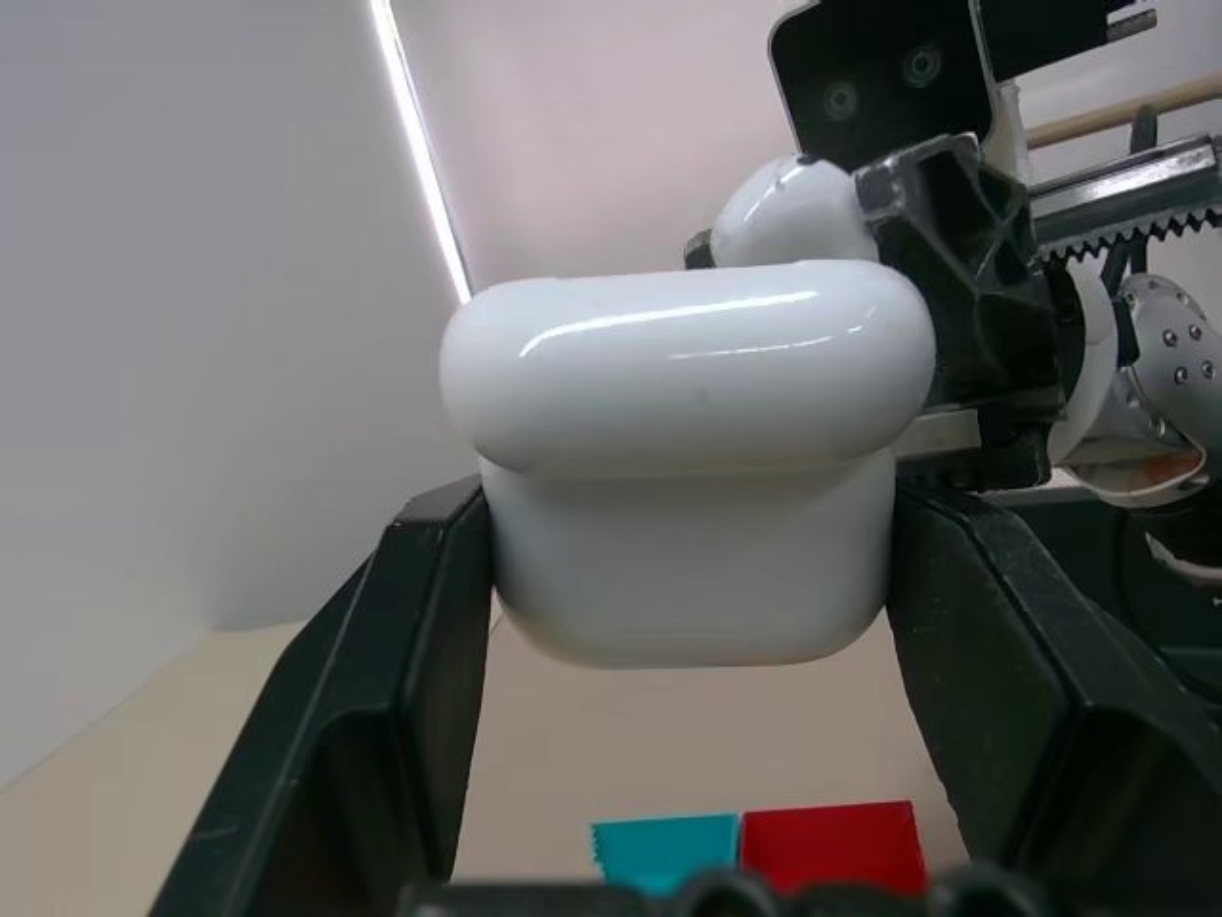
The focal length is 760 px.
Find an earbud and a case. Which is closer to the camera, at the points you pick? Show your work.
Earbud: at (795, 209), depth ≈ 10.5 cm
Case: at (694, 465), depth ≈ 7.8 cm
Compare the depths: 7.8 < 10.5
Closer to the camera: case
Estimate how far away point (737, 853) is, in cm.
31.8
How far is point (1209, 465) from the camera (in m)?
0.236
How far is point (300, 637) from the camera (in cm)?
6.6
